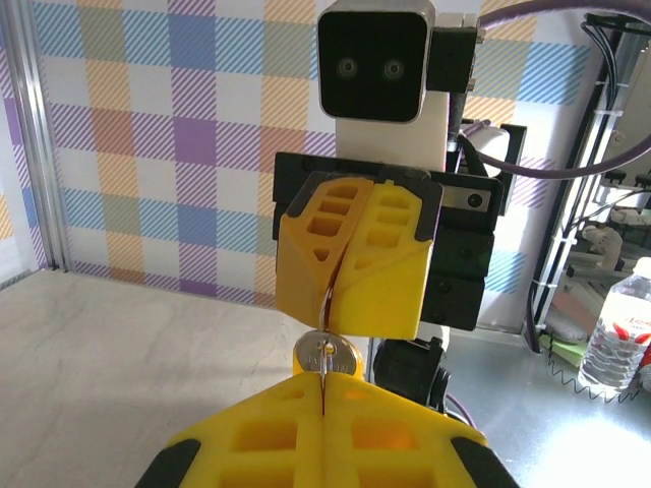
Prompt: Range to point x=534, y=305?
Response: 73.8 cm

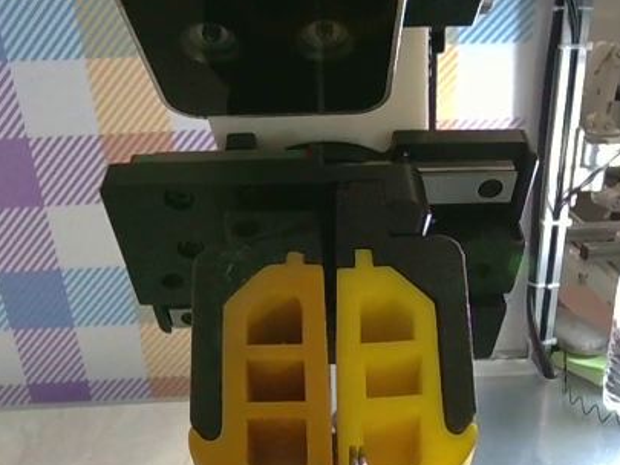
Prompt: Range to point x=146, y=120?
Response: 75.3 cm

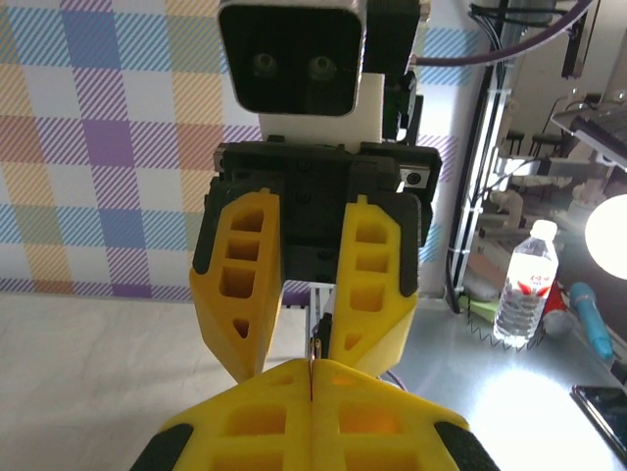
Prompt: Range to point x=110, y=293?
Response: 86.0 cm

